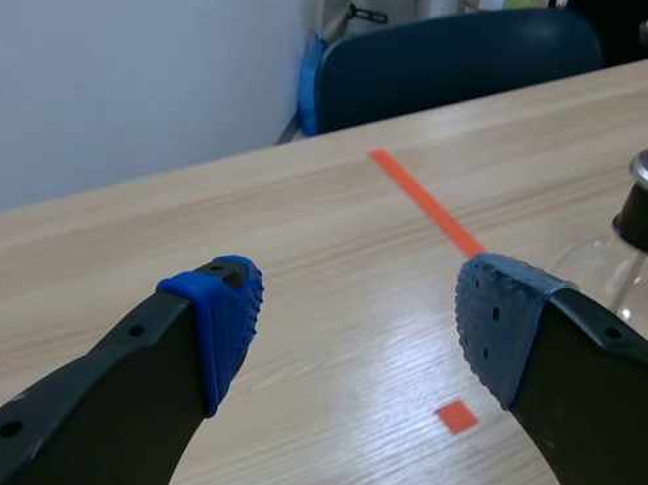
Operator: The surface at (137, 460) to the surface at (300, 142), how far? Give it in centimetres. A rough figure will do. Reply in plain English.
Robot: The actual distance between the surface at (137, 460) and the surface at (300, 142) is close to 52 cm.
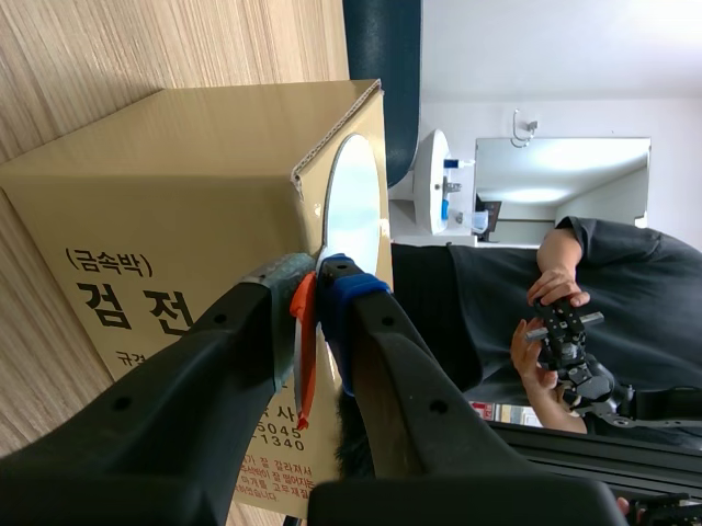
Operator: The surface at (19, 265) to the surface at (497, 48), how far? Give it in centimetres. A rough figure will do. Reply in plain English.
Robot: The actual distance between the surface at (19, 265) and the surface at (497, 48) is close to 221 cm.
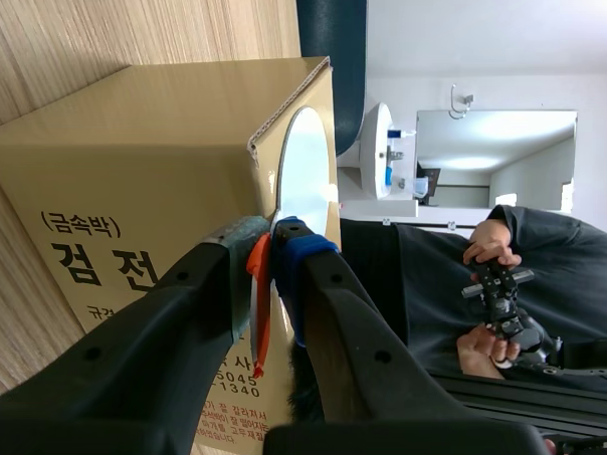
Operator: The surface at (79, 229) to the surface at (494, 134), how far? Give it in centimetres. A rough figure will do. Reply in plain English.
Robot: The actual distance between the surface at (79, 229) and the surface at (494, 134) is close to 284 cm.
